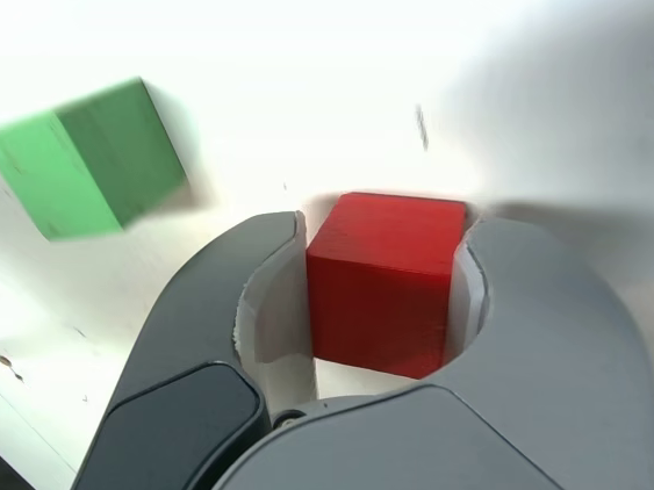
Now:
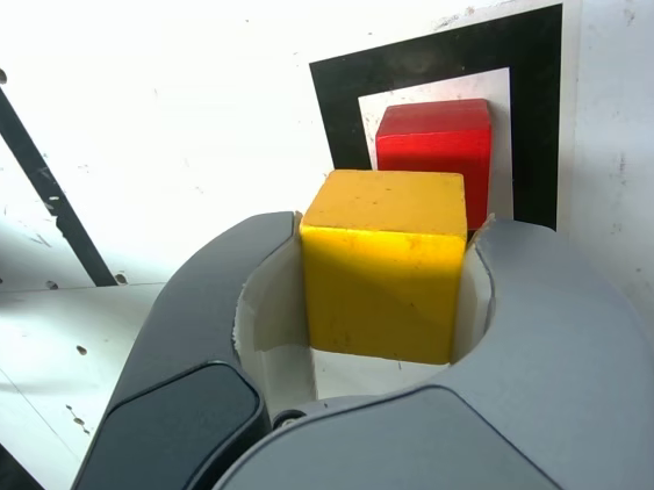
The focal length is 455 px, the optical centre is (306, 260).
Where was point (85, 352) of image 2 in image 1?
out of view
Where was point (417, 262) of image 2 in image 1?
moved
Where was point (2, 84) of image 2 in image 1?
out of view
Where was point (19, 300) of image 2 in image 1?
out of view
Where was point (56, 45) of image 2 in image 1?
out of view
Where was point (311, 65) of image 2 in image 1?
out of view
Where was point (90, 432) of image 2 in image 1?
[23, 377]
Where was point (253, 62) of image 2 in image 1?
out of view
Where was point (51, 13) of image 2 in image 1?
out of view
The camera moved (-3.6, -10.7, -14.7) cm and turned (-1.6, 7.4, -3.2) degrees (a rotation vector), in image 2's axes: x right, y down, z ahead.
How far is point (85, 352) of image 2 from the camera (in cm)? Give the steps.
In image 1: out of view, so can't triangulate
Depth by eye ≈ 36.9 cm
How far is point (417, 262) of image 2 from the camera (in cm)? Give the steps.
In image 1: it moved, so can't triangulate
Depth by eye ≈ 10.4 cm
